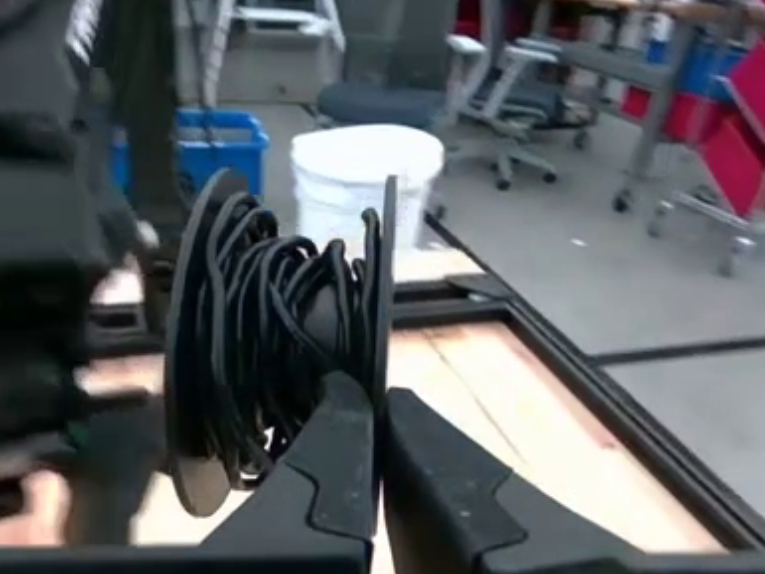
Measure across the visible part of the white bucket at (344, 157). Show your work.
Actual span ≈ 37.1 cm
Edge pixels: (297, 196), (429, 183)
Span in pixels = √((429 − 297)² + (196 − 183)²) = 133 px
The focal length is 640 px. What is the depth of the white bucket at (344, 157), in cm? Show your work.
Distance from the camera = focal length × actual span / span in pixels = 640 × 37.1 / 133 = 178.5 cm
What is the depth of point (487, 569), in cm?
5.7
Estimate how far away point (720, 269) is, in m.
2.763
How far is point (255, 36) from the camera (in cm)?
509.1
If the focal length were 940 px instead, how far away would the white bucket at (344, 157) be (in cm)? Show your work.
Distance from the camera = focal length × actual span / span in pixels = 940 × 37.1 / 133 = 262.2 cm
